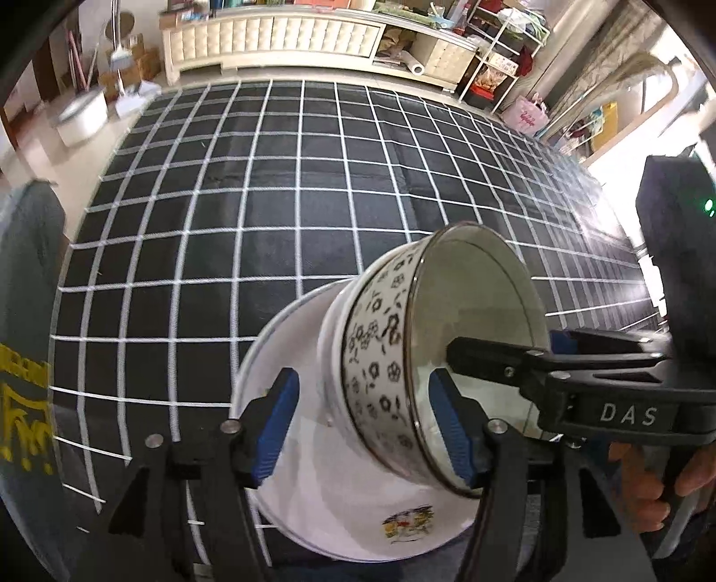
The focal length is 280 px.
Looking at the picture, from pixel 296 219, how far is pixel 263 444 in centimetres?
19.6

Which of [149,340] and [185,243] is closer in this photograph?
[149,340]

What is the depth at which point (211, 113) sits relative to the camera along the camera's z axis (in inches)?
10.04

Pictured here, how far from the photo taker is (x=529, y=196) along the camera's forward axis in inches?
13.76

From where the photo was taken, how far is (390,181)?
27.3 centimetres

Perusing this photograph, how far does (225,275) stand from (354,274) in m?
0.10

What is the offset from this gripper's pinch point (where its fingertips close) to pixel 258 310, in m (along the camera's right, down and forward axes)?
(-0.076, -0.028, 0.062)

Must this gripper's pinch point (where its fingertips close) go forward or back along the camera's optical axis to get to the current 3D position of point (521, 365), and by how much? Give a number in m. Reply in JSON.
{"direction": "back", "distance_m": 0.031}

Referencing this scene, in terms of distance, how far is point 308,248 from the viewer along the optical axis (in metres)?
0.22

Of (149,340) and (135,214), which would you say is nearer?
(149,340)

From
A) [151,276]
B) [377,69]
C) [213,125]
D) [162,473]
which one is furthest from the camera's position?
[377,69]

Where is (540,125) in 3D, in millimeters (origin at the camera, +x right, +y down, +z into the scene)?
(1248, -1227, 1317)

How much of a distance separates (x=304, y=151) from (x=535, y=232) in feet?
1.03

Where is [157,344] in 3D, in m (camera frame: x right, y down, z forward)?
(-0.153, 0.032, 0.161)

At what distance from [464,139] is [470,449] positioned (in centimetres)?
43.5

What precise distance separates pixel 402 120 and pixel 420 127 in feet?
0.10

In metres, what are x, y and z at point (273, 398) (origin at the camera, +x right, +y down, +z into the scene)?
(-0.032, 0.035, 0.091)

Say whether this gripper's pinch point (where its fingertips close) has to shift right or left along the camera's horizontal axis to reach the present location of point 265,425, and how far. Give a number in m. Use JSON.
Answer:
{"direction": "left", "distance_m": 0.031}

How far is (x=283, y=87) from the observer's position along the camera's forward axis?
0.30 meters

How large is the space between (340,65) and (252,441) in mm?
1667

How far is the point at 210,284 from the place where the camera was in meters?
0.19

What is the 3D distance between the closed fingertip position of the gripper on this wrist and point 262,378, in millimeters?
52

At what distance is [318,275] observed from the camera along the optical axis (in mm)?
214

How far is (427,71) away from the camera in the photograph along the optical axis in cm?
118.1

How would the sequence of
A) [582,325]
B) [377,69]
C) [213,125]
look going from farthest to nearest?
1. [377,69]
2. [582,325]
3. [213,125]

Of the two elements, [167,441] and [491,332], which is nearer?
[167,441]

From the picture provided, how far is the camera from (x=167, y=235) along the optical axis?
191mm
